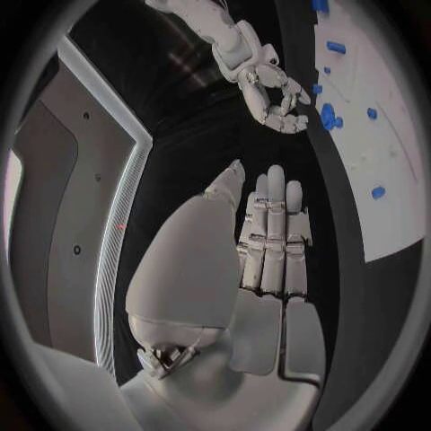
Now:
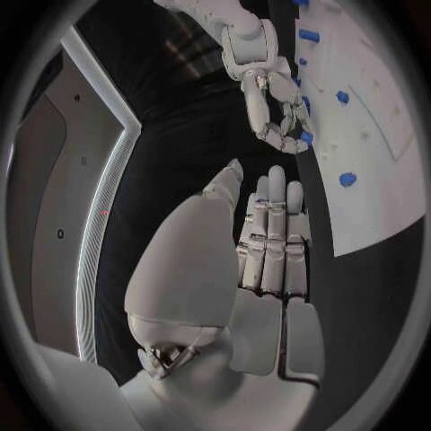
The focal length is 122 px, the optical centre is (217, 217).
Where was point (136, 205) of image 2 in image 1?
[152, 218]
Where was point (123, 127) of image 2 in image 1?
[134, 142]
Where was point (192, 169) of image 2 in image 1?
[208, 179]
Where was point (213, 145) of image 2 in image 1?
[227, 154]
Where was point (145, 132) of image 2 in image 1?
[157, 145]
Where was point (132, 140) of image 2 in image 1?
[144, 154]
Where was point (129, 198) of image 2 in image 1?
[145, 212]
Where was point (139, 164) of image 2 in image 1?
[153, 177]
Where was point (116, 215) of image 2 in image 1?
[132, 228]
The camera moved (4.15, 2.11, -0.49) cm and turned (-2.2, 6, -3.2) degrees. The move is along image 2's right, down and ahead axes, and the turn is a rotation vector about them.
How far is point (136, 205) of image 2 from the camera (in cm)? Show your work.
In image 1: (152, 218)
Lens distortion: too large to triangulate
Estimated depth ≈ 89.0 cm
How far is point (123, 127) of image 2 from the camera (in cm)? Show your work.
In image 1: (134, 142)
Lens distortion: too large to triangulate
Estimated depth ≈ 103.2 cm
